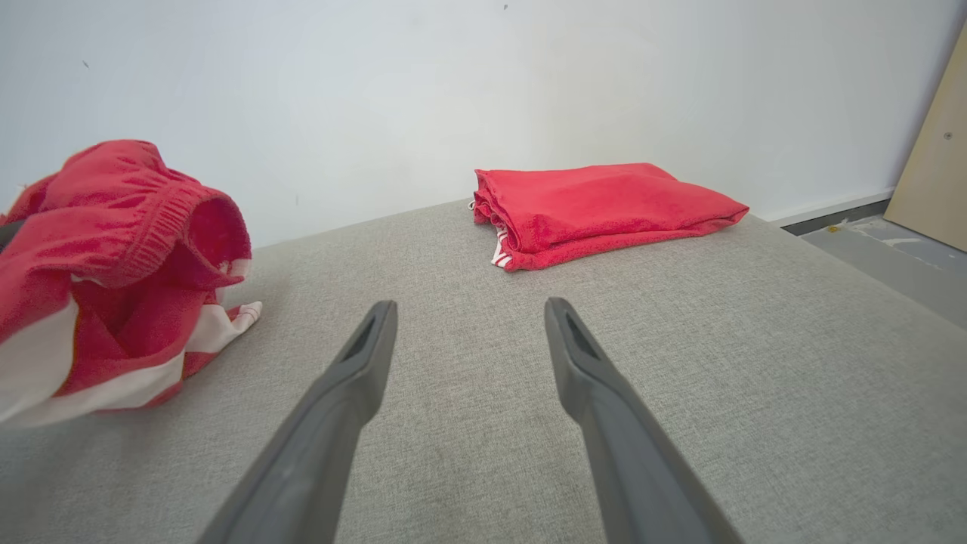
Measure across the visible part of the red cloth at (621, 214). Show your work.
Physical size ≈ 23.3 cm
Edges: (475, 221), (748, 209)
Size in the image = √((748 - 475)² + (221 - 209)²) = 273 px
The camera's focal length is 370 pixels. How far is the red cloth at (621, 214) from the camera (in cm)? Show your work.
Distance from the camera = focal length · physical size / size in the image = 370 · 23.3 / 273 = 31.6 cm
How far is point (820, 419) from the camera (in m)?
0.168
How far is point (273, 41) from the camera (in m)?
0.483
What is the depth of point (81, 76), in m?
0.457
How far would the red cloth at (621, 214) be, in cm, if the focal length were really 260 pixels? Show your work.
Distance from the camera = focal length · physical size / size in the image = 260 · 23.3 / 273 = 22.2 cm
